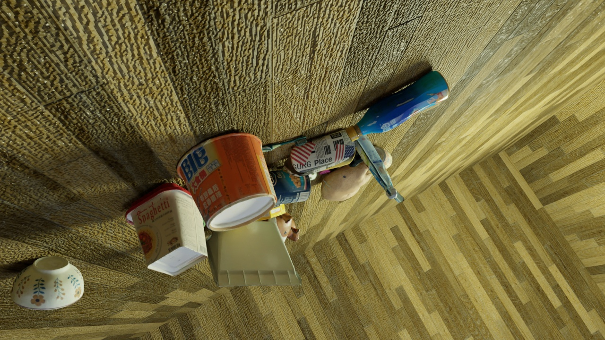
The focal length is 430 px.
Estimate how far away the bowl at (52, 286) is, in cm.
77.2
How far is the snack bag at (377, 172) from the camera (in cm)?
99.0
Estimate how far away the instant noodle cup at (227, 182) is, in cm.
71.6
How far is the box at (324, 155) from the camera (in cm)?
93.1
